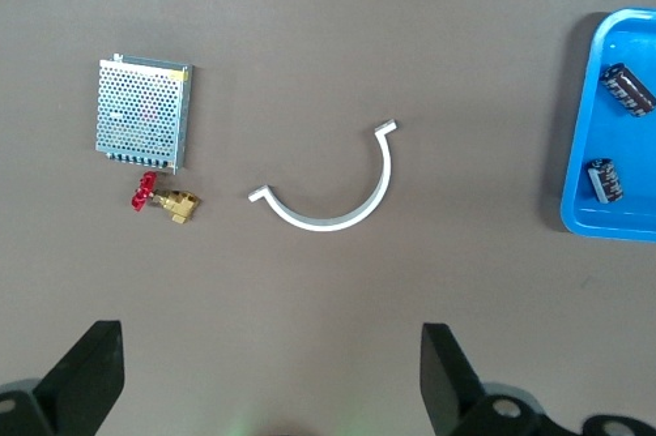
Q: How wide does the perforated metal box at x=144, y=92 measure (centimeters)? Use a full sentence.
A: The width across the perforated metal box at x=144, y=92 works out to 10.6cm.
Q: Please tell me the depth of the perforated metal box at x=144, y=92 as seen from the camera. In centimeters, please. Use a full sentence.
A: The perforated metal box at x=144, y=92 sits 58.7cm from the camera.
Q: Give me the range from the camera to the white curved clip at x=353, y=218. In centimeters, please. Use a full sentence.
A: From the lens, the white curved clip at x=353, y=218 is about 62.1cm away.
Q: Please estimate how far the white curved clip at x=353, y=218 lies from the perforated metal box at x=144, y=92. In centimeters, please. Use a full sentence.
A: The distance from the white curved clip at x=353, y=218 to the perforated metal box at x=144, y=92 is 29.0cm.
